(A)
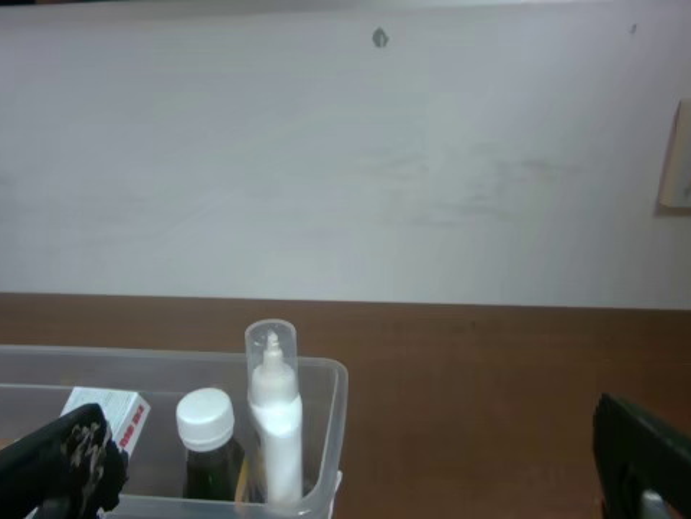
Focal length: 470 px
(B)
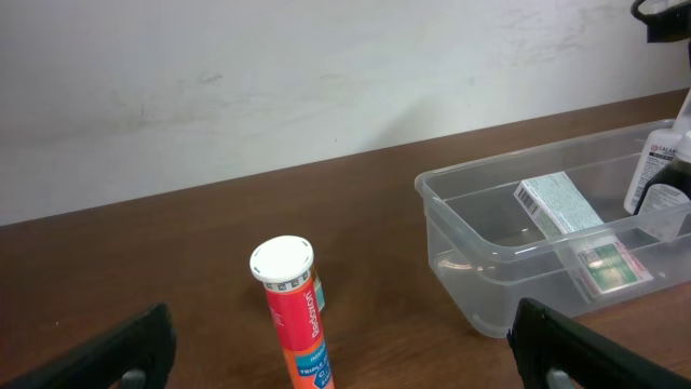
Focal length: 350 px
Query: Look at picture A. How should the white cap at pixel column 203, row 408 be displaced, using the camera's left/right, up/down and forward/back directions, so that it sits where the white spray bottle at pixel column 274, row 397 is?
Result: 1.5 inches to the right, then 0.1 inches up, then 0.7 inches forward
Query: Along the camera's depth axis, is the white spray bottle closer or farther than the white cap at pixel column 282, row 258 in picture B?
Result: farther
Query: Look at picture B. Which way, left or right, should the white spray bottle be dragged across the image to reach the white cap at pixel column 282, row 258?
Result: left
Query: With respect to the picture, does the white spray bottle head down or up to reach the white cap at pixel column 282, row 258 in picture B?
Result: down
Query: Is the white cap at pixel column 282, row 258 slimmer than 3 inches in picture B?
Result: yes
